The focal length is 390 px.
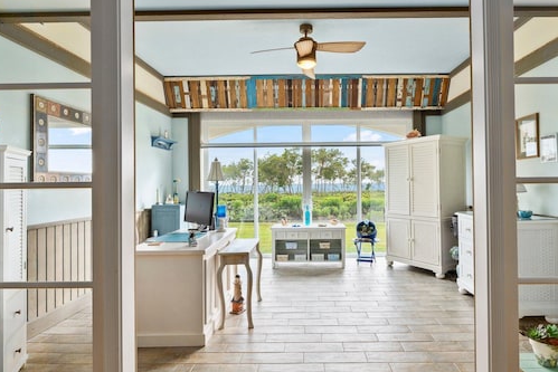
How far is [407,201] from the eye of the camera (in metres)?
5.57

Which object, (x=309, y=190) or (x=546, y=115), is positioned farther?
(x=309, y=190)

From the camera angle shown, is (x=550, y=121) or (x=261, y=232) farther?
(x=261, y=232)

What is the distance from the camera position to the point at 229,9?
360 cm

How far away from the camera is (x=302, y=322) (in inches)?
139

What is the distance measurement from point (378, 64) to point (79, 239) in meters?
4.72

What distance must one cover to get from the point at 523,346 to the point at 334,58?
4.28 m

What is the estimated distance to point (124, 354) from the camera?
64.5 inches

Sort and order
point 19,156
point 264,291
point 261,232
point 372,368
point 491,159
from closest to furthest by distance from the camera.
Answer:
point 491,159, point 19,156, point 372,368, point 264,291, point 261,232

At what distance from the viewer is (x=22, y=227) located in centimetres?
174

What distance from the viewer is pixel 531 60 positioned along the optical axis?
5.07 ft

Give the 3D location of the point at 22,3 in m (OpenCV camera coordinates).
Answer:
(-1.09, -0.78, 1.74)

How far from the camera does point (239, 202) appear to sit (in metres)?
6.89

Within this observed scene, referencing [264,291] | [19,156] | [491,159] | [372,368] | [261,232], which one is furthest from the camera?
[261,232]

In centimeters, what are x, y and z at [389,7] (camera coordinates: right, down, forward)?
(102, -164, 347)

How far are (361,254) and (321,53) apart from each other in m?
3.32

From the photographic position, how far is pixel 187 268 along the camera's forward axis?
3.13 meters

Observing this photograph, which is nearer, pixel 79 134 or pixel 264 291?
pixel 79 134

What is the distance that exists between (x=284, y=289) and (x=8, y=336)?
3302mm

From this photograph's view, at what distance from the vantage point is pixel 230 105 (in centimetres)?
631

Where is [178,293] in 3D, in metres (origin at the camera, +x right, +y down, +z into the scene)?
(-0.78, 0.84, 3.13)

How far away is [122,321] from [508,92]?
6.00ft

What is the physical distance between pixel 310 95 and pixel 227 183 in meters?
2.12
